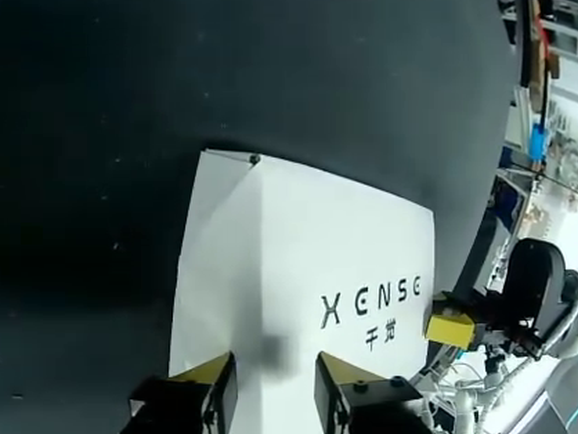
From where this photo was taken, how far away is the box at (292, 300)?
The box at (292, 300) sits about 11.5 centimeters away.
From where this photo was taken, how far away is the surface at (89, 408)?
The surface at (89, 408) sits about 11.9 centimeters away.
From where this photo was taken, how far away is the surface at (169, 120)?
The surface at (169, 120) sits about 11.4 centimeters away.
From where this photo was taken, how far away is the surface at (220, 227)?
The surface at (220, 227) sits about 11.7 centimeters away.
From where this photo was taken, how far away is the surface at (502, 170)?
The surface at (502, 170) sits about 317.9 centimeters away.
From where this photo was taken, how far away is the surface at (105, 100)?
The surface at (105, 100) sits about 9.3 centimeters away.
